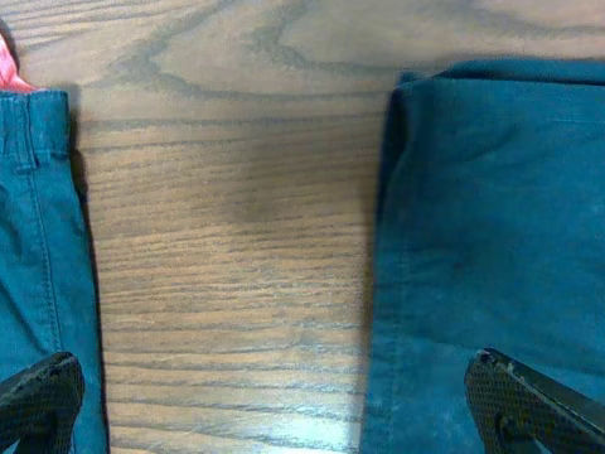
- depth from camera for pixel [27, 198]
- The depth is 8.9 in.
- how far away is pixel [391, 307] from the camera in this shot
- About 8.5 in from the camera.
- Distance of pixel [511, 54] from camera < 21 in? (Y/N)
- Y
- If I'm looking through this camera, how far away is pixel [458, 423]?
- Depth: 8.0 in.
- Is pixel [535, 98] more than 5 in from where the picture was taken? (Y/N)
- Y
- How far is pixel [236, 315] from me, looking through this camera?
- It's 8.8 in away.
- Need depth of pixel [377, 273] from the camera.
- It's 8.6 in away.
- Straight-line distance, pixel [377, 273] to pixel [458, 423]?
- It's about 3.2 in.
